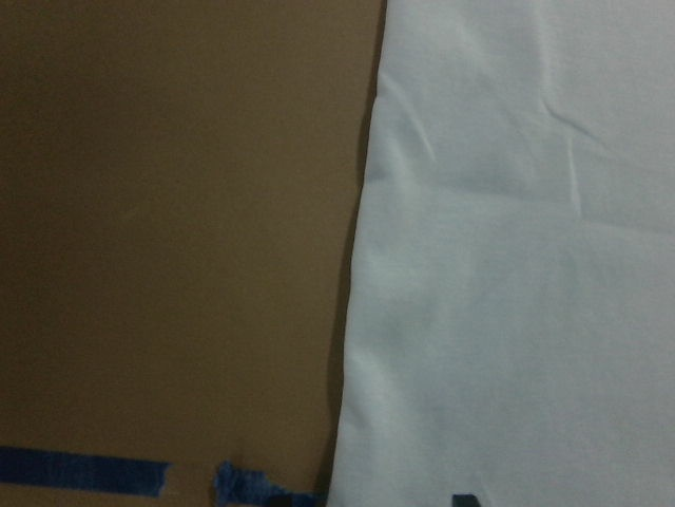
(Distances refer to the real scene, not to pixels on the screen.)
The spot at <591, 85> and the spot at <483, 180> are 6 centimeters apart.
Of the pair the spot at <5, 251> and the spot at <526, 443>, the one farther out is the spot at <526, 443>.
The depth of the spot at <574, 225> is 18 centimeters.
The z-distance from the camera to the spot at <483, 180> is 18 centimeters.
